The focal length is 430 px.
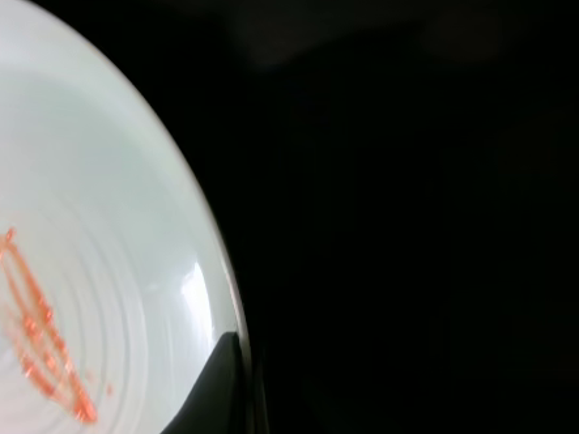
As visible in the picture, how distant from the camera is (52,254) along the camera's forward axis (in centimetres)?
9.9

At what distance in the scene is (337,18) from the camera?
99mm

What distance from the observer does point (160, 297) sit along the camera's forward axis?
101 mm

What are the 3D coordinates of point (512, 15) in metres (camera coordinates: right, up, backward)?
(0.046, 0.042, -0.093)

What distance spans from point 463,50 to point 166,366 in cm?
10.0

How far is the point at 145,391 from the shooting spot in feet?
0.336

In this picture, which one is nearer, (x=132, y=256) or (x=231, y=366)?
(x=231, y=366)

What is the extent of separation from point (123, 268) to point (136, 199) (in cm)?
1.7

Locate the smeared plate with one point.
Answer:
(0, 242)

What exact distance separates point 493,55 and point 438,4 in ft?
0.053

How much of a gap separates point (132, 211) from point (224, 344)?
41 mm

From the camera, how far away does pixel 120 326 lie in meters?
0.100

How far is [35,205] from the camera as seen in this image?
3.88 inches

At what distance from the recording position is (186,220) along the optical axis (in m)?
0.102

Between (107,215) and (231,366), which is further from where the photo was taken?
(107,215)

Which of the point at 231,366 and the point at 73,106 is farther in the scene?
the point at 73,106

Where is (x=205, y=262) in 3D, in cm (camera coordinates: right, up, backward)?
(-2.1, -1.1, -10.3)

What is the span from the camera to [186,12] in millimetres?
105
